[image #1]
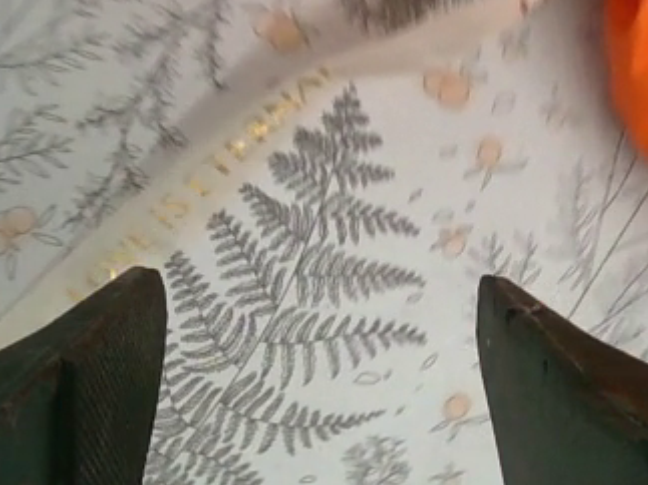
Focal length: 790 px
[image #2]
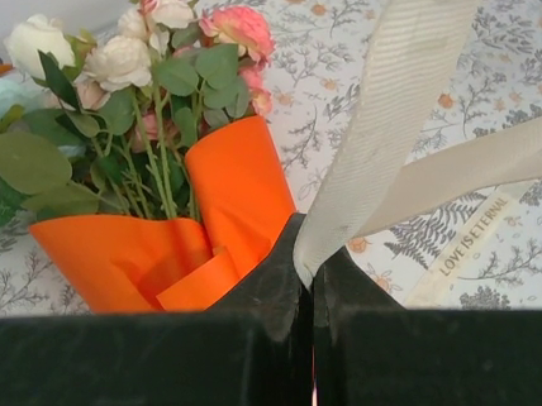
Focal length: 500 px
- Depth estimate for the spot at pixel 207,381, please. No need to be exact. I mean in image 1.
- 27cm
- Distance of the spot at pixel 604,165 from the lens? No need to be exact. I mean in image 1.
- 28cm
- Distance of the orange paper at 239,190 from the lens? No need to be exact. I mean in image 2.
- 39cm
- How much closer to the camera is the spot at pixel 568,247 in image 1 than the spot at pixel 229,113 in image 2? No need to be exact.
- 17cm
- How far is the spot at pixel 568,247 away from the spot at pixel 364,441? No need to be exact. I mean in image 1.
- 10cm
